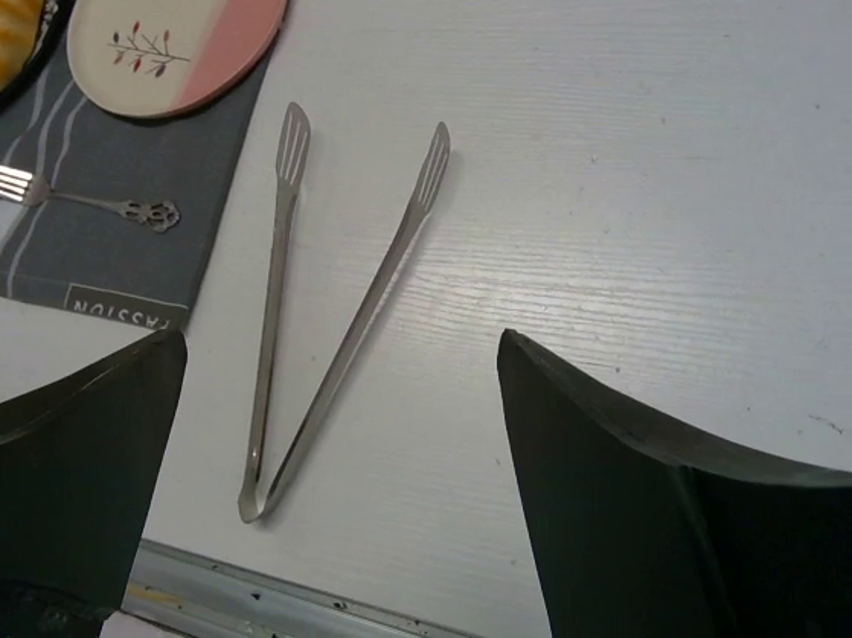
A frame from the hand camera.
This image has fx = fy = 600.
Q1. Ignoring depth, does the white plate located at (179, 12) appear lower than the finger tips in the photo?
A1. no

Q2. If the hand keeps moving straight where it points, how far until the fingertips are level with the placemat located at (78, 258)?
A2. ~222 millimetres

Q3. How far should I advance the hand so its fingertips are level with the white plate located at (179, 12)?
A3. ~407 millimetres

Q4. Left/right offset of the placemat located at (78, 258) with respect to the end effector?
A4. 218 millimetres left

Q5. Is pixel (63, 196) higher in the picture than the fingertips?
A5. yes

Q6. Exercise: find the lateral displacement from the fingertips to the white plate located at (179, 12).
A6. 152 millimetres left

